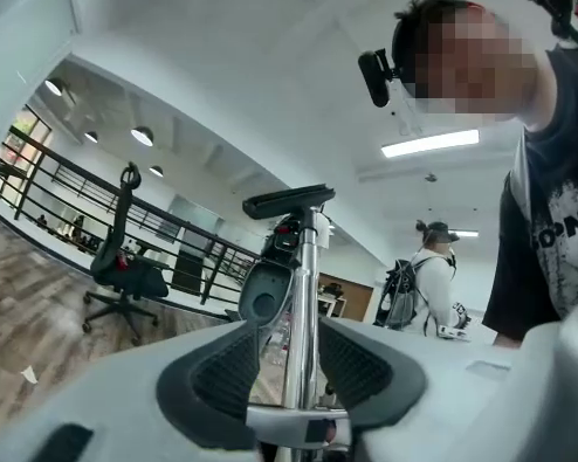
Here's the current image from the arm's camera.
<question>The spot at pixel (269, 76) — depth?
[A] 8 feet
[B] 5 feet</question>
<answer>A</answer>
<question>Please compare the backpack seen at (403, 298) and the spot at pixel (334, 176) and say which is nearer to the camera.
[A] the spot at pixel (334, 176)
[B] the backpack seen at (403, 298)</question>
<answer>B</answer>
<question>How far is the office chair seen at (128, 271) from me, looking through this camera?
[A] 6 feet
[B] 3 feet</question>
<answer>B</answer>
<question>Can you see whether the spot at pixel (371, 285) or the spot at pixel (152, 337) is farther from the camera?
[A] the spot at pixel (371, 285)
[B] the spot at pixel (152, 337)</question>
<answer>A</answer>
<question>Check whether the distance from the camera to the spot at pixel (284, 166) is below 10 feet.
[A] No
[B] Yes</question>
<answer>B</answer>
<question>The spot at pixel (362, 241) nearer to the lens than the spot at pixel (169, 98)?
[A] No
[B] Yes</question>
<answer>A</answer>
